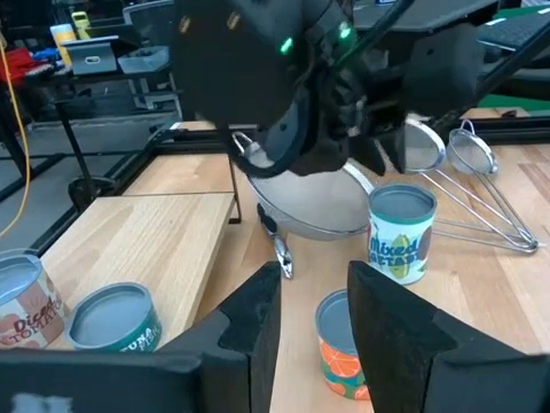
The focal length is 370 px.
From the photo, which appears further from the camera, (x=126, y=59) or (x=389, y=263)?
(x=126, y=59)

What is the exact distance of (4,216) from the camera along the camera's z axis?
222.5cm

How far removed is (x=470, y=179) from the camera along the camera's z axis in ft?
1.75

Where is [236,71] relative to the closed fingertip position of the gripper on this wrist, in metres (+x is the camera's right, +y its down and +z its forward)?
(-0.030, -0.088, 0.079)

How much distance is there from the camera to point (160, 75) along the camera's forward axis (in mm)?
1877

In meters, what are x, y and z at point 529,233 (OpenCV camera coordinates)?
(0.296, 0.031, 0.423)

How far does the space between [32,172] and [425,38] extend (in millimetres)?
3059

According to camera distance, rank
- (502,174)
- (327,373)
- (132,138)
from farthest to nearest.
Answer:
(132,138), (502,174), (327,373)

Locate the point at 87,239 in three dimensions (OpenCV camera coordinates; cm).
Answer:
(-21.7, 3.8, 42.9)

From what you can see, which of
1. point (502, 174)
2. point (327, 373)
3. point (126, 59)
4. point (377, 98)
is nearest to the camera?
point (377, 98)

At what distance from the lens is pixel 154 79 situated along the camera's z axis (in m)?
1.88

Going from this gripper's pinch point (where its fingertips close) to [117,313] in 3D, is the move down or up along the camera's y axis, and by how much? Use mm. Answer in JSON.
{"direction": "down", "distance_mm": 64}

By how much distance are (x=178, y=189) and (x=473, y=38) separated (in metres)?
0.47

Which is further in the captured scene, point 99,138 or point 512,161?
point 99,138

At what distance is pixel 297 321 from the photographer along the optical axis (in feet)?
1.16

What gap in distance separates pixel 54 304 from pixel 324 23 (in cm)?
29.9

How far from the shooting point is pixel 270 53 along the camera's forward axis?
0.18 metres

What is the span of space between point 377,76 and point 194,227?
25.9 cm

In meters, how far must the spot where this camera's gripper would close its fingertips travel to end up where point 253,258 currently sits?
0.33

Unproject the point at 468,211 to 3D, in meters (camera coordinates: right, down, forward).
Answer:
(0.248, 0.007, 0.472)

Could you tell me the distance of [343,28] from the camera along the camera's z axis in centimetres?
23.6

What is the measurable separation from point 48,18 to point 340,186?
2.60 meters

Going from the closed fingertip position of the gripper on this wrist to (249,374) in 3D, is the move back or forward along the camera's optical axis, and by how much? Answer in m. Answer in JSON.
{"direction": "back", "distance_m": 0.052}

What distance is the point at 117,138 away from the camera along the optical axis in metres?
3.06

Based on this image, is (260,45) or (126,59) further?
(126,59)

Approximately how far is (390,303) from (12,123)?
3.00 m

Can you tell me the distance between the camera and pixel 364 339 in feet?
0.29
